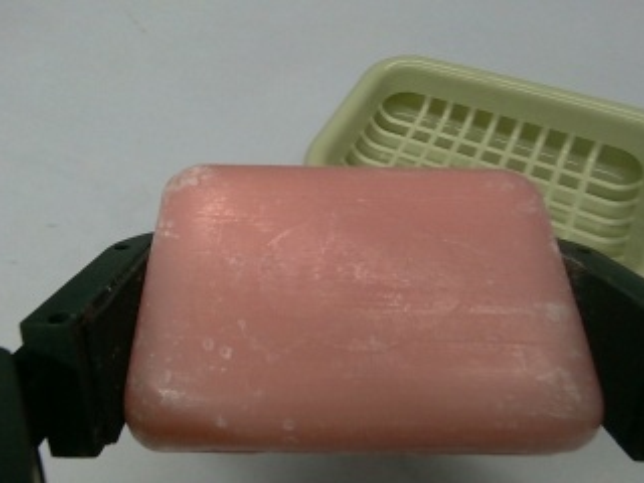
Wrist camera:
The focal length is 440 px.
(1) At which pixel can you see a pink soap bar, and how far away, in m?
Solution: (363, 310), 0.068 m
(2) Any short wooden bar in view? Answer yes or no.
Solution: No.
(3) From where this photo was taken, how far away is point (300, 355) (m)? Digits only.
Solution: 0.065
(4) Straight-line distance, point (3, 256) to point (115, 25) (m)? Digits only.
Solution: 0.178
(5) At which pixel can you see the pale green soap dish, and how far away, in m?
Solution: (528, 151), 0.176 m
